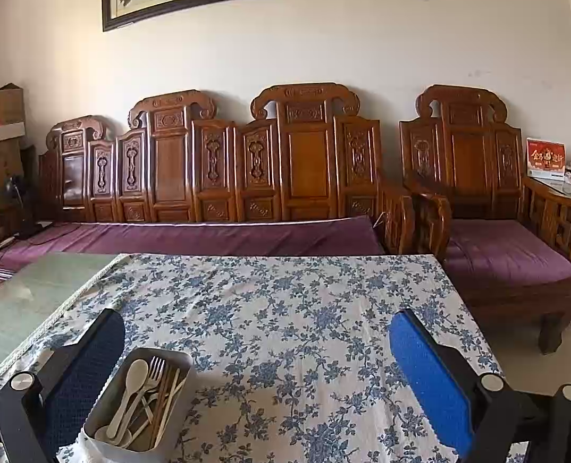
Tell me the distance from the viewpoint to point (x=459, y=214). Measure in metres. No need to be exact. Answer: roughly 1.44 m
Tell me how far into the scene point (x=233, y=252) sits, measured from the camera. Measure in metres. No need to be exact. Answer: roughly 1.25 m
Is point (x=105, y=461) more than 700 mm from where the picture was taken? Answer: no
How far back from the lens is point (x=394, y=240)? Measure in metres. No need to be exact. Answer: roughly 1.13 m
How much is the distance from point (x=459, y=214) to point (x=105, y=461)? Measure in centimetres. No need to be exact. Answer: roughly 162 cm
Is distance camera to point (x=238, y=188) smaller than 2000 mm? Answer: yes
